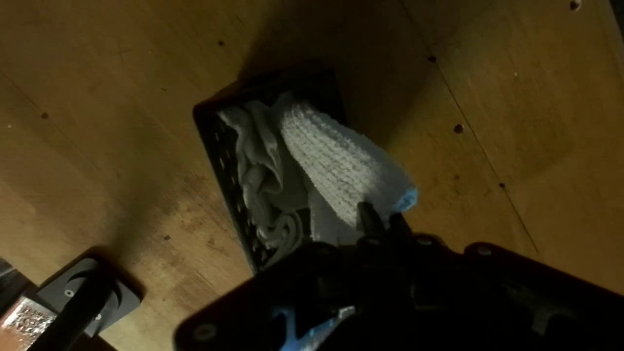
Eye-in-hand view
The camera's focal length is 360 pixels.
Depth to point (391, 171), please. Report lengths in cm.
Around 16.9 cm.
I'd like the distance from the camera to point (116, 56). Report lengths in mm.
About 299 mm.
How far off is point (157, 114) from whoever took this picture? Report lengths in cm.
It's 31.7 cm away.
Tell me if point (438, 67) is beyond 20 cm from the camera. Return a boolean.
true
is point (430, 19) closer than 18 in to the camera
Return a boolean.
true
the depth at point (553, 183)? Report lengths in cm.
Approximately 35.1 cm.
